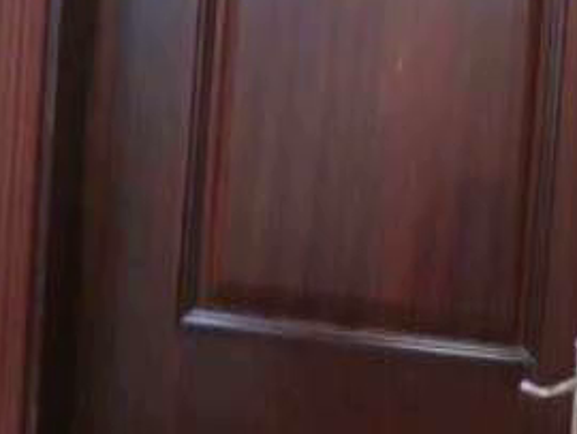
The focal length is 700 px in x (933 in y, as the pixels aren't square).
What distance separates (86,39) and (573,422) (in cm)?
66.2

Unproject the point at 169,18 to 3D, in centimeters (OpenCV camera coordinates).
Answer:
(-13.3, -17.2, 88.6)

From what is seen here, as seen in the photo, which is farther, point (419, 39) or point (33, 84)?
point (419, 39)

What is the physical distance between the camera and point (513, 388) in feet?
2.675

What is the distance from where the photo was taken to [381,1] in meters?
0.878

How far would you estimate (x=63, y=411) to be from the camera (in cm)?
81.4

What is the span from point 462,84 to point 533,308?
0.744 feet

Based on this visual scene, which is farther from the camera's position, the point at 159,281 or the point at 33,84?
the point at 159,281

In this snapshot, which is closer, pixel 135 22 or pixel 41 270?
pixel 41 270

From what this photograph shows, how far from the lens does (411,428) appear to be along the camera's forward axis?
81.8 centimetres

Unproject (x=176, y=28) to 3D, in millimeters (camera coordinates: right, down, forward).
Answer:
(-126, -163, 884)

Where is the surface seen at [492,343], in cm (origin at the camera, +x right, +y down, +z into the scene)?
(25.2, 11.5, 82.3)

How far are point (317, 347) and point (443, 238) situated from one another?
7.23 inches

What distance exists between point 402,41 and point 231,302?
1.039 feet

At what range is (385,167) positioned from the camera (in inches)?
33.67

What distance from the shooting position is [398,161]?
0.855m

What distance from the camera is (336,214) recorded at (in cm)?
85.2

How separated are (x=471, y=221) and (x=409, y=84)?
5.79 inches

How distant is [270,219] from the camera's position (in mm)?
856

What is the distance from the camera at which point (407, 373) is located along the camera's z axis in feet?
2.707

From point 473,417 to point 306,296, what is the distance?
0.762ft
